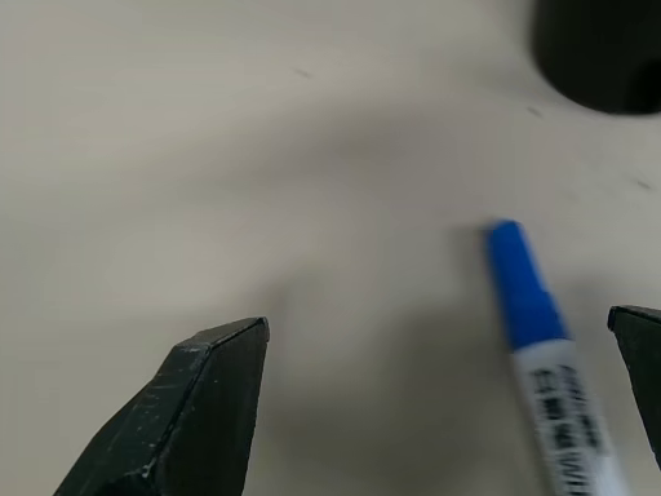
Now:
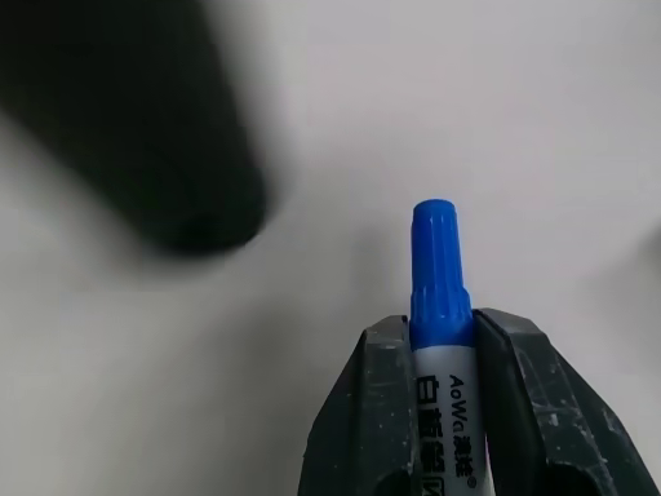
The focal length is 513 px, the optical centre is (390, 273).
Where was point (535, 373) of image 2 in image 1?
on the gripper
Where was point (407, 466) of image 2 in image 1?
on the gripper
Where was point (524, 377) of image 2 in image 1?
on the gripper
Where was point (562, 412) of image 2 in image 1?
on the gripper
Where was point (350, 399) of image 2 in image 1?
on the gripper
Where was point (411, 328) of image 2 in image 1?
on the gripper
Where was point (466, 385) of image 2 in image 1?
on the gripper
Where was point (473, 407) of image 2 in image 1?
on the gripper
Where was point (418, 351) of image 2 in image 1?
on the gripper
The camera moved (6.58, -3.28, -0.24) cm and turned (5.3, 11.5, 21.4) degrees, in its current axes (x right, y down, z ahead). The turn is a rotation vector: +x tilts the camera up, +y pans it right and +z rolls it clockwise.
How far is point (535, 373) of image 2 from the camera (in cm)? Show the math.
Same point in image 1: it moves with the camera, so can't triangulate
Estimated depth ≈ 7.3 cm
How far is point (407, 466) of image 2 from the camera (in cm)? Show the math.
Same point in image 1: it moves with the camera, so can't triangulate
Estimated depth ≈ 6.2 cm
